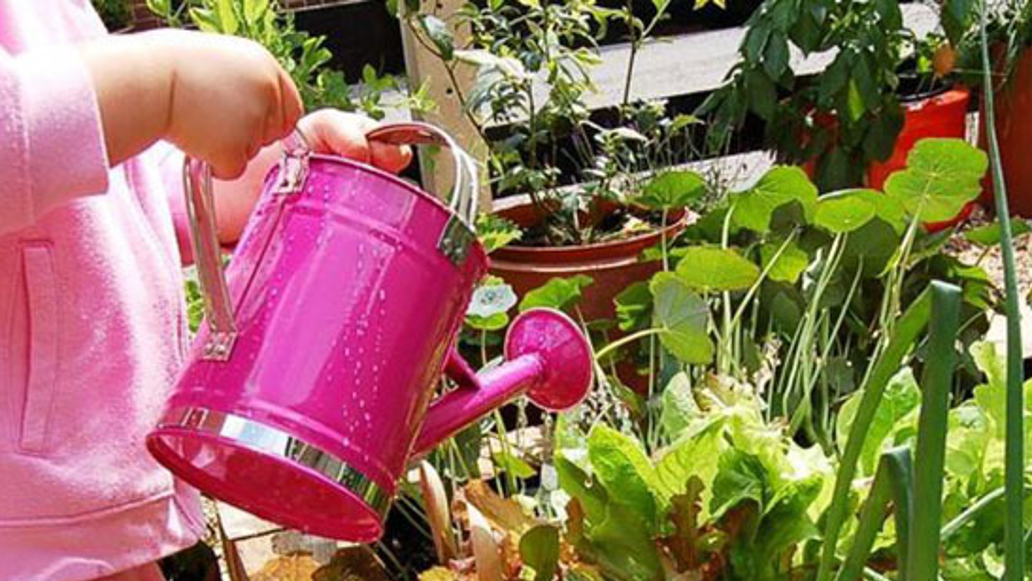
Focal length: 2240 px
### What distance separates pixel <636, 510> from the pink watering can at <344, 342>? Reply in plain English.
The distance from pixel <636, 510> to the pink watering can at <344, 342> is 30.7 cm.

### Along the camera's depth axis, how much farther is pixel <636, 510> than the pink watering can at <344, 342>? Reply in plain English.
Along the depth axis, pixel <636, 510> lies beyond the pink watering can at <344, 342> by 26.8 cm.

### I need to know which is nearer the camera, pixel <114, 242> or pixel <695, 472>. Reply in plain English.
Looking at pixel <114, 242> and pixel <695, 472>, the camera sits closer to pixel <114, 242>.

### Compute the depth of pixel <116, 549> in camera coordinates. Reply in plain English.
By my estimate, pixel <116, 549> is 108.6 cm from the camera.

